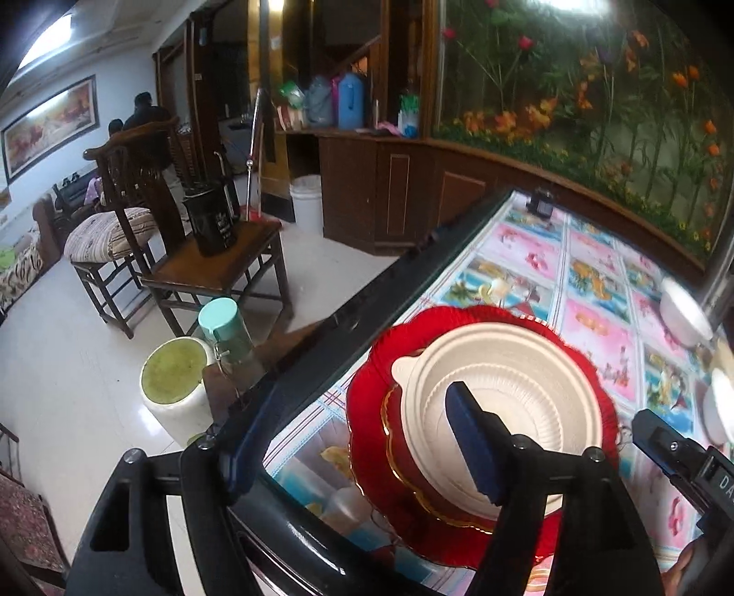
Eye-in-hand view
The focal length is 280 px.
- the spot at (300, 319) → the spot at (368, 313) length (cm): 105.5
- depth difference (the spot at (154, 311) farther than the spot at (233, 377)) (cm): 89.4
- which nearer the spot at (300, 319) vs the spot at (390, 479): spot at (390, 479)
